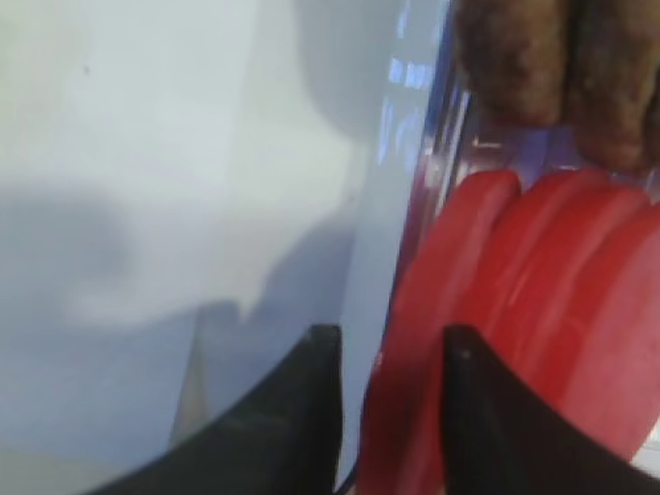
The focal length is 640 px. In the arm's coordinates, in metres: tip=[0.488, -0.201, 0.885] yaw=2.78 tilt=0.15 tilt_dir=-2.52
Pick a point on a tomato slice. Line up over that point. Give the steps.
Tomato slice: pixel (400, 466)
Going straight down, the gripper lands at: (394, 373)
Gap right in the image ≈ 0.001 m
Gap up in the image ≈ -0.014 m
Image right, in the arm's axes = (cos(yaw), sin(yaw)) = (cos(2.78), sin(2.78)) = (-0.935, 0.354)
Image up, in the arm's axes = (-sin(yaw), cos(yaw)) = (-0.354, -0.935)
Move = gap right * image right + gap up * image up = 0.001 * (-0.935, 0.354) + (-0.014) * (-0.354, -0.935) = (0.004, 0.013) m
New position = tip + move = (0.488, -0.201) + (0.004, 0.013) = (0.492, -0.188) m
Distance to move = sqrt(0.004^2 + 0.013^2) = 0.014 m
Lined up already (within 0.02 m)? 0.014 < 0.02, so yes
